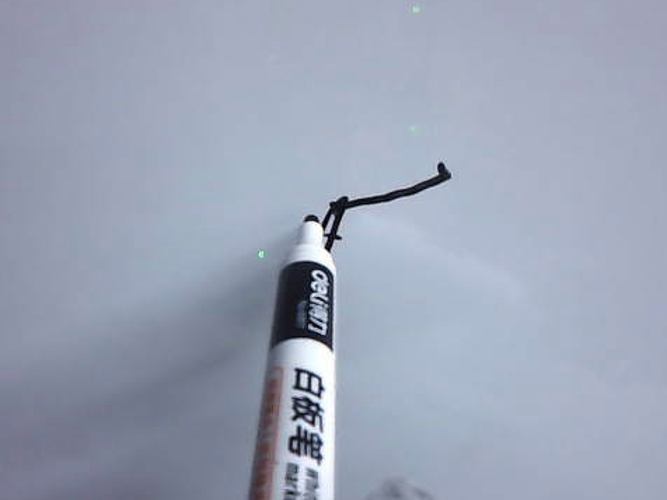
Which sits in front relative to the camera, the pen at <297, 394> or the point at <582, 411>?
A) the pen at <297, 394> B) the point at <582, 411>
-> A
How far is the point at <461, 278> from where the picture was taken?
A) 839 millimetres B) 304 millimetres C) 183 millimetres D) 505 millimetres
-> C
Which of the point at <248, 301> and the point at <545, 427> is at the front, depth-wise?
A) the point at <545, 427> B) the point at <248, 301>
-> A
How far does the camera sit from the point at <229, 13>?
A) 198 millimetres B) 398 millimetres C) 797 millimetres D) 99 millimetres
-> A
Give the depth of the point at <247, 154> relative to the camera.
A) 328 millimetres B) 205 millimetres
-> B
